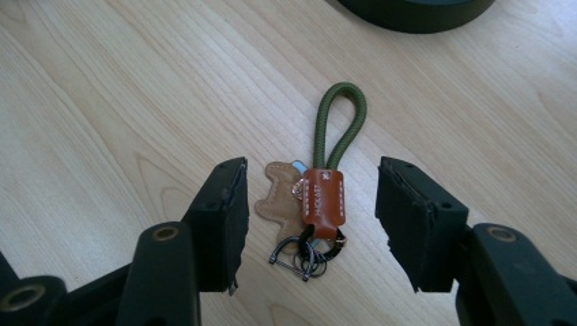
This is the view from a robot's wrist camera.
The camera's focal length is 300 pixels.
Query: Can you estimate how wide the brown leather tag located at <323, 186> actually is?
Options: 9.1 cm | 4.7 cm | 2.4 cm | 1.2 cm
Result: 2.4 cm
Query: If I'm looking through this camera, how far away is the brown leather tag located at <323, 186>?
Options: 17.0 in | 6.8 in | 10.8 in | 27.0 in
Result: 6.8 in
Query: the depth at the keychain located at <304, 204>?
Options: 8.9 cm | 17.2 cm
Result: 17.2 cm
